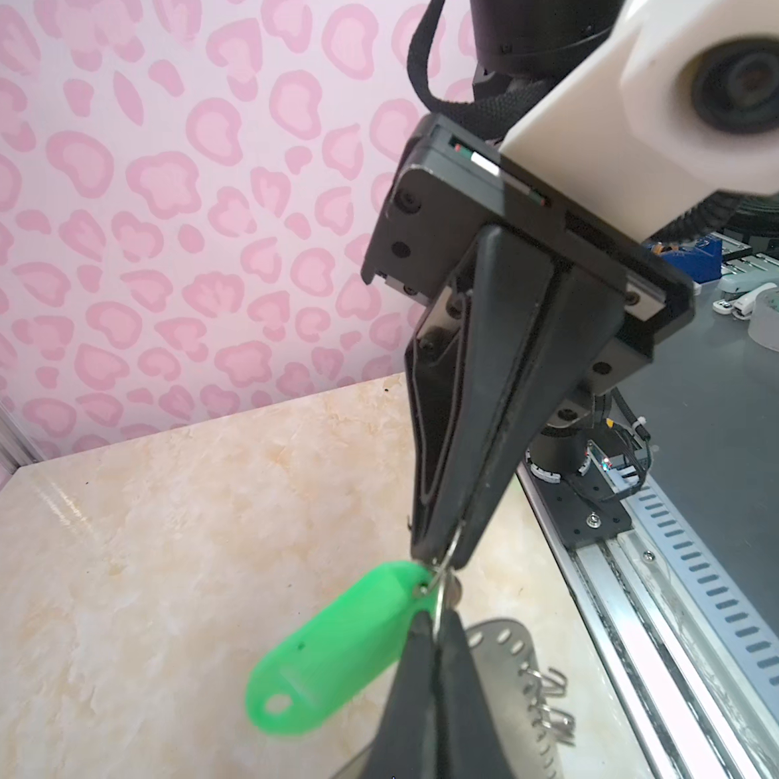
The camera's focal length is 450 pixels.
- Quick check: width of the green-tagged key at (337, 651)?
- Just about 0.8 inches.
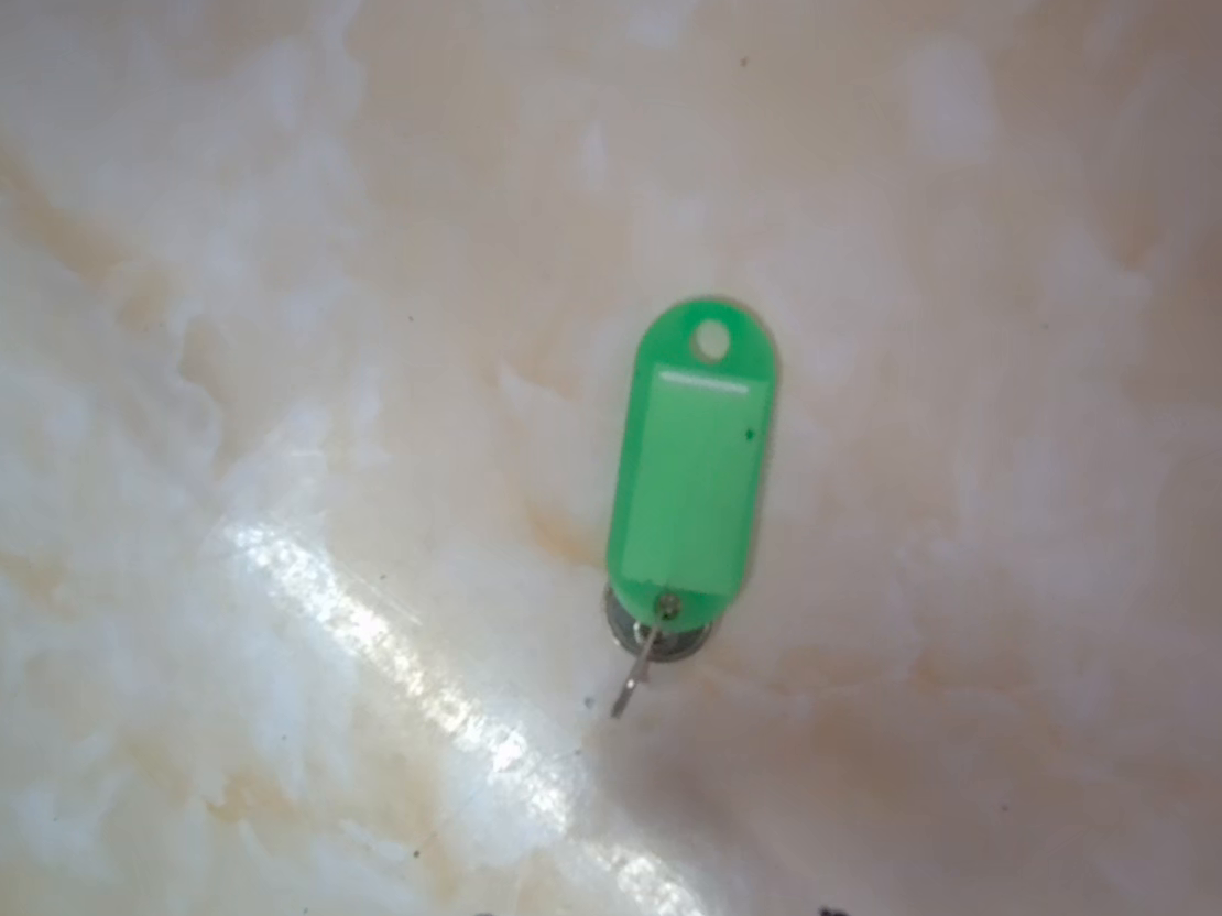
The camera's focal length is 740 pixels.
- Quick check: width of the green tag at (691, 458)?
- Just about 0.9 inches.
